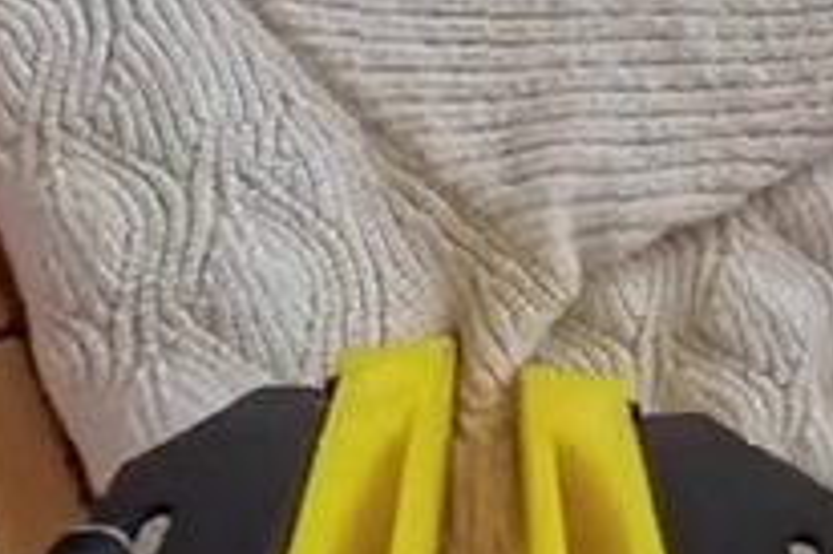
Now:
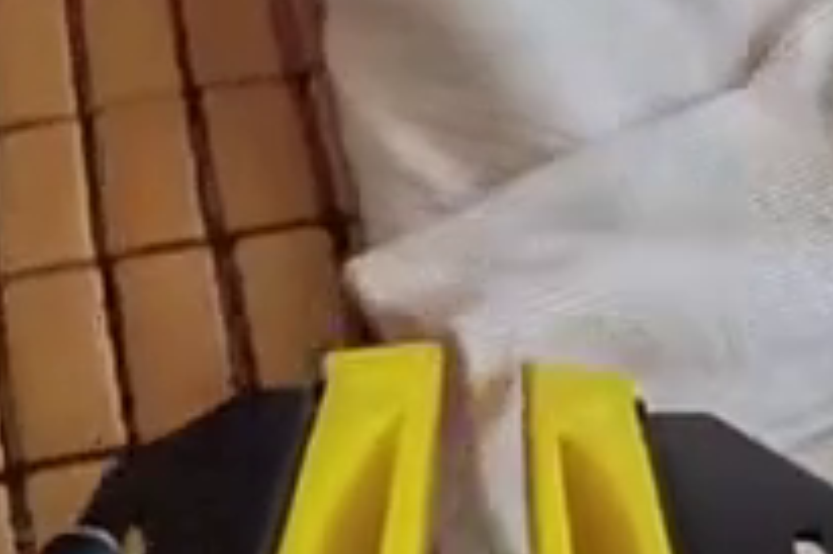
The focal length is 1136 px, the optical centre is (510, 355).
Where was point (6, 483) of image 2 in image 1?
out of view
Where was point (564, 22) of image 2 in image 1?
out of view
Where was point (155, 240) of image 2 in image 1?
out of view
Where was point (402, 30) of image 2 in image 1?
out of view
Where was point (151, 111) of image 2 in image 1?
out of view
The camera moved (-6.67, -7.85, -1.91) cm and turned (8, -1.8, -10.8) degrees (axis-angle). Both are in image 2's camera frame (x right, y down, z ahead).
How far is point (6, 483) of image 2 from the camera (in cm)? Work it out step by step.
Match in image 1: out of view, so can't triangulate
Depth by eye ≈ 20.3 cm
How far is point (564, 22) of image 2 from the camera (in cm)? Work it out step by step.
Match in image 1: out of view, so can't triangulate
Depth by eye ≈ 24.1 cm
